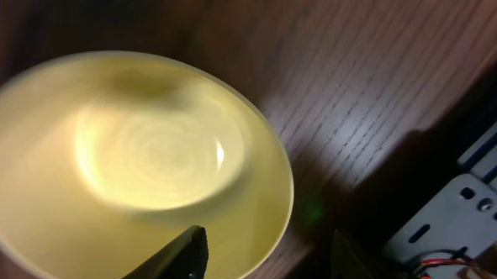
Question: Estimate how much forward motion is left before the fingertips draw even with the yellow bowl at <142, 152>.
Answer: 2.3 inches.

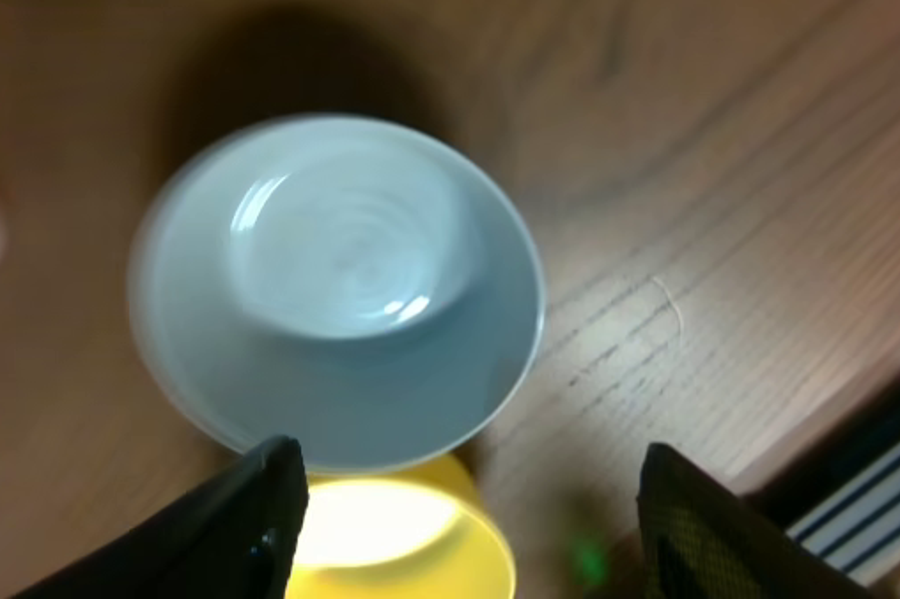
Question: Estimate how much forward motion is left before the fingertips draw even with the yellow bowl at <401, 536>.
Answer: 5.0 inches.

